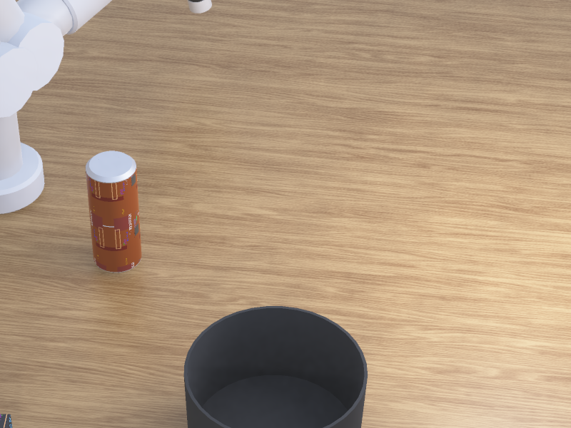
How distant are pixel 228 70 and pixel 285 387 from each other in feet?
1.89

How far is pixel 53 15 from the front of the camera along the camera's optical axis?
153.3 cm

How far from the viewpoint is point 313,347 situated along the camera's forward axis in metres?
1.35

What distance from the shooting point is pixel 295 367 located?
1374mm

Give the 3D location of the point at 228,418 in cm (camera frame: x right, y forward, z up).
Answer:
(-5.6, 133.9, -20.0)

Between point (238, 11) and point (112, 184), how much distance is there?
0.58 m

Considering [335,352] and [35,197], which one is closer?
[335,352]

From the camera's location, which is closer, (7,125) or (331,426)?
(331,426)

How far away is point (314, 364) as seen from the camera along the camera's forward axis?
1.36 meters

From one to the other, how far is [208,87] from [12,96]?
34.9 cm

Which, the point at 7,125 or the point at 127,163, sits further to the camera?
the point at 7,125

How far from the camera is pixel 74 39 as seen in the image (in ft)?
6.11

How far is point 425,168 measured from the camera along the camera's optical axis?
1.66 metres

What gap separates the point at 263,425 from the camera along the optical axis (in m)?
1.33

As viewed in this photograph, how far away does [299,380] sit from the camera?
138.0 centimetres

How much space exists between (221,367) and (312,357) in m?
0.09

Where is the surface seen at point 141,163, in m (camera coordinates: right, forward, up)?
(-0.174, 1.654, 0.061)

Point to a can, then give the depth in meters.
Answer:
[113,211], 1.441 meters
